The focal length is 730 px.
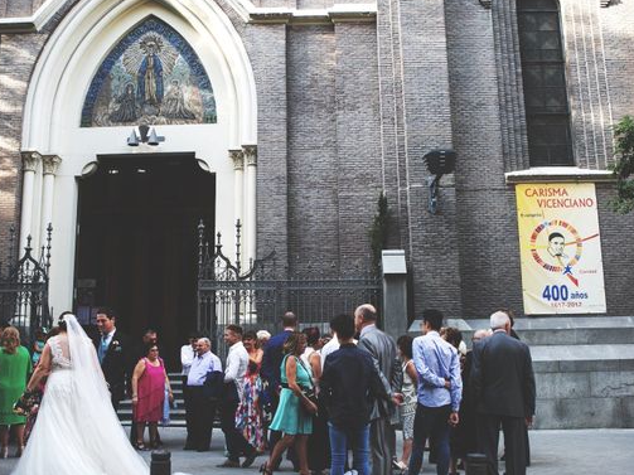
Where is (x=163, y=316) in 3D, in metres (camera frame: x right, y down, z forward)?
(-4.05, 2.09, 19.28)

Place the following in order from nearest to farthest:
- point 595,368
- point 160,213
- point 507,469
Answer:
point 507,469 → point 595,368 → point 160,213

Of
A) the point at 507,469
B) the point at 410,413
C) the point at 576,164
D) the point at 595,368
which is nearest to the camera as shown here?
the point at 507,469

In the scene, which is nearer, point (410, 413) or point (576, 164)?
point (410, 413)

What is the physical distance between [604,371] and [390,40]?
26.3 feet

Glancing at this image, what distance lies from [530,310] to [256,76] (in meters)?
7.85

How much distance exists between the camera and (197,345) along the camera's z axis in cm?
1066

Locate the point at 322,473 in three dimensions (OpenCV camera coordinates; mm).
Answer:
(58, 2782, 8739)

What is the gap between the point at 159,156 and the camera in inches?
676

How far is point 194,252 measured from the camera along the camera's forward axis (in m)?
19.8

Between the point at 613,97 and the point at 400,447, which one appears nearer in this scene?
the point at 400,447

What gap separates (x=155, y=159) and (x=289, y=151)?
3.48 metres

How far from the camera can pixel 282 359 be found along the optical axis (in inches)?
341

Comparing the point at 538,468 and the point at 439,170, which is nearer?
the point at 538,468

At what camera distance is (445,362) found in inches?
288

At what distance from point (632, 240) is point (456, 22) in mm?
6008

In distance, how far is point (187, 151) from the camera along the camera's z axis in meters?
16.8

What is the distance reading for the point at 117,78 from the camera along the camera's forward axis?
1739 centimetres

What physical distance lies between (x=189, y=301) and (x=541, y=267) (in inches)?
360

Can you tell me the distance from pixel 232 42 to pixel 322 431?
422 inches

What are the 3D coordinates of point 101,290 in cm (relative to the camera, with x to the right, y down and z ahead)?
(-549, 135, 1859)

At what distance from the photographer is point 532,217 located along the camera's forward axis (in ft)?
50.5

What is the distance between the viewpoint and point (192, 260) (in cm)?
1981
